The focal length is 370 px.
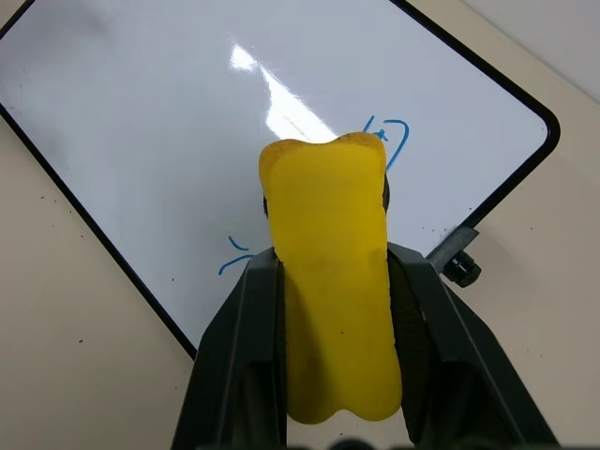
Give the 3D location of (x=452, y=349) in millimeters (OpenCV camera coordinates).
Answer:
(27, 21, 63)

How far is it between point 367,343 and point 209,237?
4.36 inches

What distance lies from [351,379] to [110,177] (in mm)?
166

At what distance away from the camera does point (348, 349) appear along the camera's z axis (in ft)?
0.265

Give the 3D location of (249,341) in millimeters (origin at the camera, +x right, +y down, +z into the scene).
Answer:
(-8, 20, 65)

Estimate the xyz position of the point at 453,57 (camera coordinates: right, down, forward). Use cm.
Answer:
(7.2, -7.6, 16.6)

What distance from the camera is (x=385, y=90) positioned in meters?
0.162

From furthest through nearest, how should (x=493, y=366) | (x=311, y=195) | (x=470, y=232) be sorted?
(x=470, y=232) > (x=311, y=195) > (x=493, y=366)

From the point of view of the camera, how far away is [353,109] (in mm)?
163

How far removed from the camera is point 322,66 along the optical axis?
170 millimetres

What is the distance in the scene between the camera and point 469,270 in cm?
14.9

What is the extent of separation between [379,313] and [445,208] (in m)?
0.082

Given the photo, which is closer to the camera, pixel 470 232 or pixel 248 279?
pixel 248 279

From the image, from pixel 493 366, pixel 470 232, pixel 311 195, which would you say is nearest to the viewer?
pixel 493 366

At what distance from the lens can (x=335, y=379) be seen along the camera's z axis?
81 millimetres

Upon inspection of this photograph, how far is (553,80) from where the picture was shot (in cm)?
17.6

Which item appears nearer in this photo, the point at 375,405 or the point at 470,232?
the point at 375,405

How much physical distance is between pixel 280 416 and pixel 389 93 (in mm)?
139

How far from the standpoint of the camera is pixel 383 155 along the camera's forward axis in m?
0.100

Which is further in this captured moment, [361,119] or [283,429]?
[361,119]

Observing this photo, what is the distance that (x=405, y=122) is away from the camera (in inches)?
6.15

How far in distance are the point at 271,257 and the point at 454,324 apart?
4.3 centimetres
